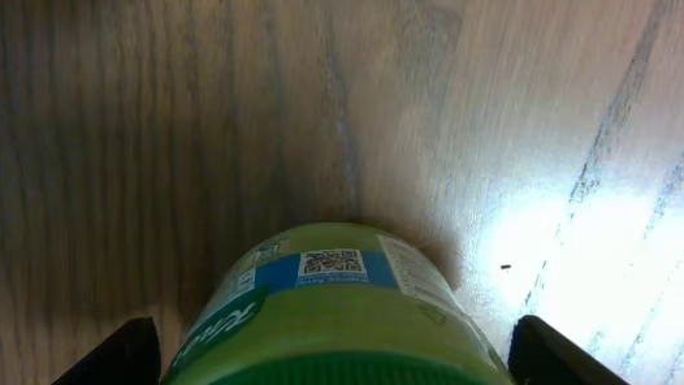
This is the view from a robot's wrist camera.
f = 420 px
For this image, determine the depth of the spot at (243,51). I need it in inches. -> 4.0 in, roughly.
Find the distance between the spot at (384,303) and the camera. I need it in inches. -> Roughly 2.9 in from the viewpoint.
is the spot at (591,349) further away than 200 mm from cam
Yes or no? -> No
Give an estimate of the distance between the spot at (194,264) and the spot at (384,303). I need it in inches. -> Roughly 2.4 in.
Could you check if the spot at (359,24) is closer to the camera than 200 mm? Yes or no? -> Yes
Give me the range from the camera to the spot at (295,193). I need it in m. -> Roughly 0.109 m from the viewpoint.
